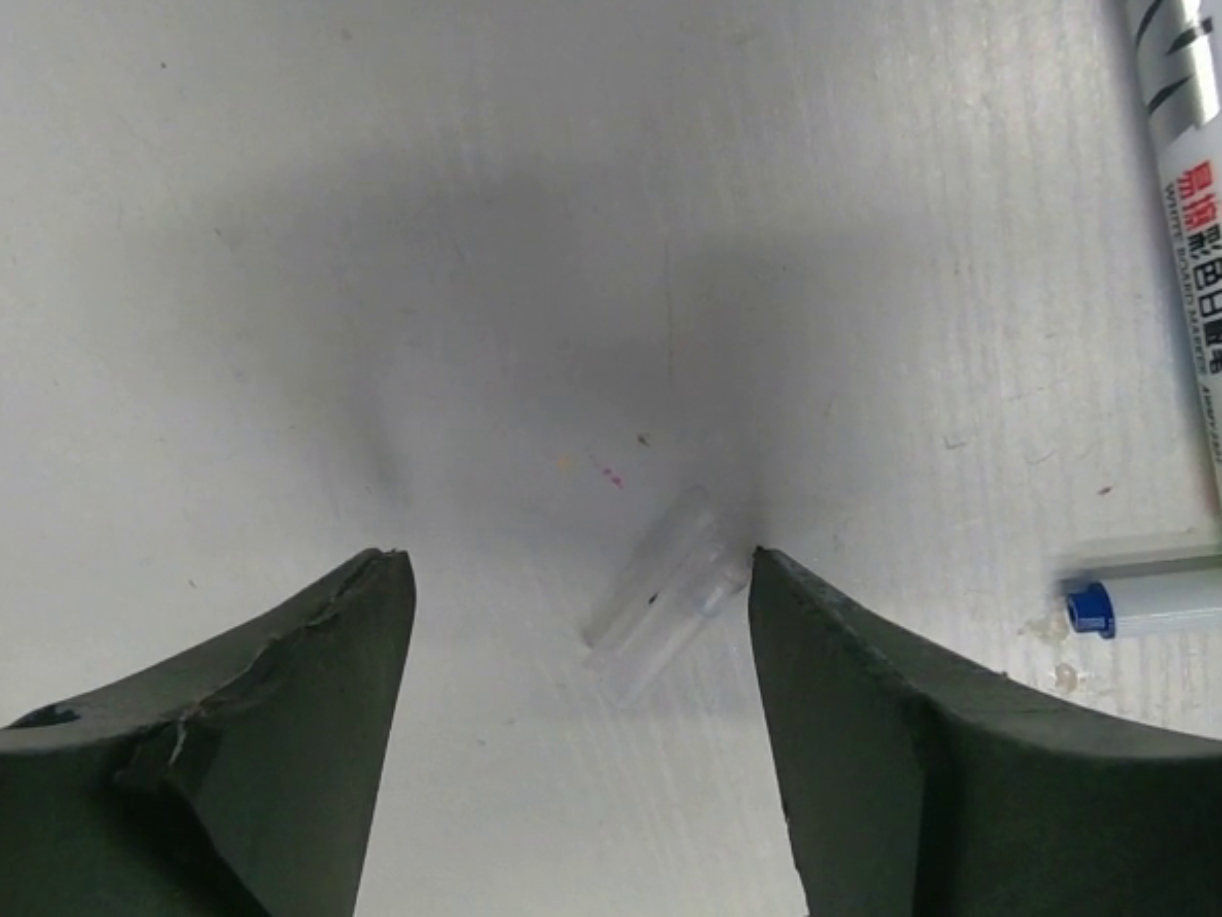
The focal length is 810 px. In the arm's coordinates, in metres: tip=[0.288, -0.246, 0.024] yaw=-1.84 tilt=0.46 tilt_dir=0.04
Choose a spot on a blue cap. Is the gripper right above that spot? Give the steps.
Blue cap: pixel (1091, 606)
Where the gripper would land: (584, 542)
Gap right in the picture ≈ 0.088 m
Gap up in the picture ≈ 0.000 m
Picture right, in the arm's axes = (cos(yaw), sin(yaw)) = (cos(-1.84), sin(-1.84)) = (-0.266, -0.964)
Picture up, in the arm's axes = (-sin(yaw), cos(yaw)) = (0.964, -0.266)
Move = gap right · picture right + gap up · picture up = 0.088 · (-0.266, -0.964) + 0.000 · (0.964, -0.266) = (-0.023, -0.085) m
New position = tip + move = (0.288, -0.246) + (-0.023, -0.085) = (0.265, -0.331) m
Length of the move = √((-0.023)² + (-0.085)²) = 0.088 m
Lined up (within 0.02 m)? 0.088 ≥ 0.02, so no
